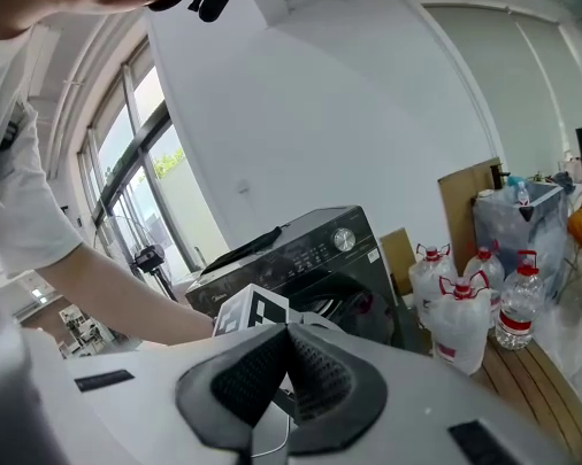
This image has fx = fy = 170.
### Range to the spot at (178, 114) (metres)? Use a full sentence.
From where the picture was taken, the spot at (178, 114) is about 1.304 metres away.

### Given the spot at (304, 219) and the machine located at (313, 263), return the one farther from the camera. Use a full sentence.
Comparing the machine located at (313, 263) and the spot at (304, 219), the more distant object is the spot at (304, 219).

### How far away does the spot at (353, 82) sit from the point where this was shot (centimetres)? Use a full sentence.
The distance from the camera to the spot at (353, 82) is 94.4 centimetres.

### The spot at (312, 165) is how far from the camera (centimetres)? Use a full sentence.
Measured from the camera, the spot at (312, 165) is 117.5 centimetres away.

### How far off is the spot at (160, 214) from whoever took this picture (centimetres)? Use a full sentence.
The z-distance from the camera to the spot at (160, 214) is 203.0 centimetres.

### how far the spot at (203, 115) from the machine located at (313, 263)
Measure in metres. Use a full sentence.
In the real scene, the spot at (203, 115) and the machine located at (313, 263) are separated by 1.588 metres, point to point.

